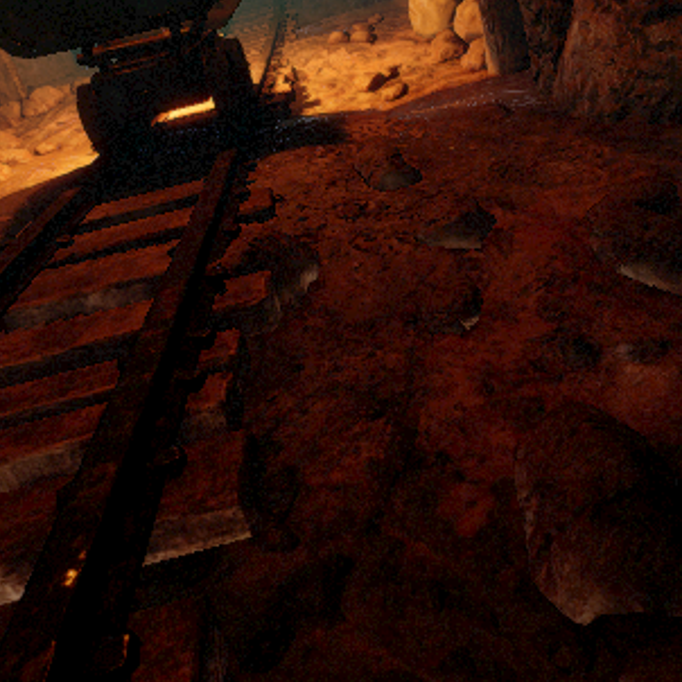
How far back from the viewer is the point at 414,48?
5607 millimetres

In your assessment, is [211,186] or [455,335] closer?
[455,335]

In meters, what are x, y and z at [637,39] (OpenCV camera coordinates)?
(1.15, -1.16, 2.56)

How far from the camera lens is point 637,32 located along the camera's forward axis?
100 inches

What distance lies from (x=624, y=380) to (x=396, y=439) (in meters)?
0.55

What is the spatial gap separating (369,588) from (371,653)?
12 centimetres

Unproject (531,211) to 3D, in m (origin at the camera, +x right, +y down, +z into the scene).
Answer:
(0.65, -0.44, 2.36)

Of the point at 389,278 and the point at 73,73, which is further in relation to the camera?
the point at 73,73

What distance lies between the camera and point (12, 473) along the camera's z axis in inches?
66.5

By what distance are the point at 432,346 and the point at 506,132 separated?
143 centimetres

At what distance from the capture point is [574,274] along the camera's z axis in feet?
6.81

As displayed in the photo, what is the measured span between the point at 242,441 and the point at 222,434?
0.06m

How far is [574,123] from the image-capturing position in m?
2.88

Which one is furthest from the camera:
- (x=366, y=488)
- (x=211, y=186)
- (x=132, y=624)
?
(x=211, y=186)

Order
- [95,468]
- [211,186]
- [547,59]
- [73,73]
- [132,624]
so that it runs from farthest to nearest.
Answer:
[73,73] > [547,59] > [211,186] > [95,468] > [132,624]

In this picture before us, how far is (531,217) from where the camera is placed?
234 cm

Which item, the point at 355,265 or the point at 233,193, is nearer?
the point at 355,265

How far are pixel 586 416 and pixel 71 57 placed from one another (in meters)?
8.82

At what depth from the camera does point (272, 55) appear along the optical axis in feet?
20.5

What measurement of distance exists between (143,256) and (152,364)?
1013 millimetres

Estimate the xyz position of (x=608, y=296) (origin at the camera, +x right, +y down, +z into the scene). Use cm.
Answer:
(74, -13, 195)

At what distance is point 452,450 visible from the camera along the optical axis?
1646 millimetres

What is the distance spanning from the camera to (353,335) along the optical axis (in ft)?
7.08
